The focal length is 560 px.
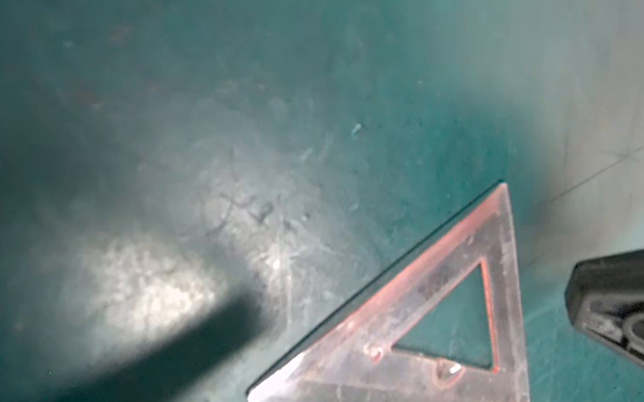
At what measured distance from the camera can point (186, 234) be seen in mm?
95

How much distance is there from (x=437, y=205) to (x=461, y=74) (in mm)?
30

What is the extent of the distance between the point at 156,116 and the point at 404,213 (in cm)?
6.3

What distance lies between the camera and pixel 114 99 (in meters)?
0.084

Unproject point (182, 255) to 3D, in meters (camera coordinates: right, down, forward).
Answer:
(-0.023, 0.008, 0.096)

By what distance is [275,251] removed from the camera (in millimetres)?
108

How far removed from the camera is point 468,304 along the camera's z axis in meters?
0.152

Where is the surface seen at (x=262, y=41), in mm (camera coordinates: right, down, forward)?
(-10, -26, 97)

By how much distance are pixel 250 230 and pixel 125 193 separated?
2.4 cm

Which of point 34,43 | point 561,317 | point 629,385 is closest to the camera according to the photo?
point 34,43

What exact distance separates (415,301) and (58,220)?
8.5cm

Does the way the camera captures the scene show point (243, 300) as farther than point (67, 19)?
Yes

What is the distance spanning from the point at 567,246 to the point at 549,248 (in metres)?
0.012

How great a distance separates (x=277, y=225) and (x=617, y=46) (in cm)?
13.6

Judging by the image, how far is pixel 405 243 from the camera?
0.131 m

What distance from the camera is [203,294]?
100 mm

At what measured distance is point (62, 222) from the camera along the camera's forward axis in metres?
0.083

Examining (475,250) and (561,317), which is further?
(561,317)

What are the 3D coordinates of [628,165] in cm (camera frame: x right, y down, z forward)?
(11.3, -1.3, 20.0)

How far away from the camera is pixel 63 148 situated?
8.1cm

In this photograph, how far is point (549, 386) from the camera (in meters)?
0.195

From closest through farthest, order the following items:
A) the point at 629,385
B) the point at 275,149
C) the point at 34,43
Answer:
the point at 34,43
the point at 275,149
the point at 629,385

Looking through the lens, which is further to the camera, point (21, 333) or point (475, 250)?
point (475, 250)
